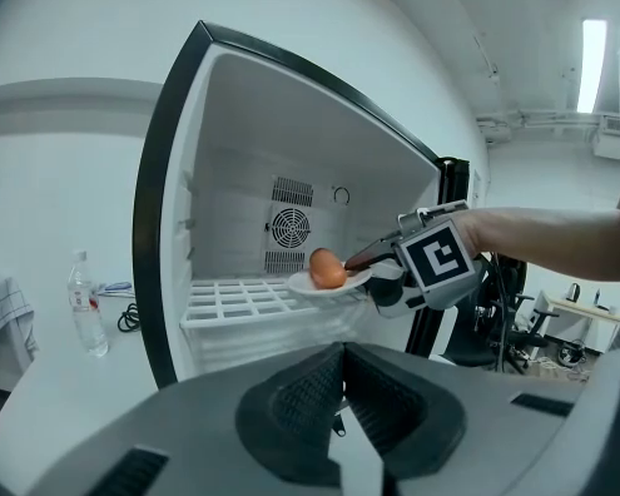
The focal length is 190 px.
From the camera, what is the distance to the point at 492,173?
206.7 cm

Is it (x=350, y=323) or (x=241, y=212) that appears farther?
(x=350, y=323)

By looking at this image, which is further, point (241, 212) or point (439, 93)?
point (439, 93)

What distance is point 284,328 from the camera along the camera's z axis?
1.373 feet

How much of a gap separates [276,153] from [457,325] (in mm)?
1572

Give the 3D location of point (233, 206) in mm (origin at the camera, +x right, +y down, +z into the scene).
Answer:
(-137, -74, 329)

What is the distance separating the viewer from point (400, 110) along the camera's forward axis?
0.957 m

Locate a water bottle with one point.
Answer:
[87,302]

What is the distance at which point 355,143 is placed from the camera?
253 millimetres

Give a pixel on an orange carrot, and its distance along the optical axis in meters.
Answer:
(327,268), 0.264 meters

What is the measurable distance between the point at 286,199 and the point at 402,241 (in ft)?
0.889

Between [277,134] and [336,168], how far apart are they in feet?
0.508

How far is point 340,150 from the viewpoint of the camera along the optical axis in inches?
11.31

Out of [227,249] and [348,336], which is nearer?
[227,249]

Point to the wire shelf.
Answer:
(233, 299)

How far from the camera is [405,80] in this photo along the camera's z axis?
0.934 meters

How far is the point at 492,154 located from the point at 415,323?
362.9 cm

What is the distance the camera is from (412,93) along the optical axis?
0.988 metres

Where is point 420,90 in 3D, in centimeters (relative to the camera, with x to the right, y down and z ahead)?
(78.2, -120.1, 102.5)

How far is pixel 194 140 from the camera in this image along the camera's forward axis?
14.5 cm
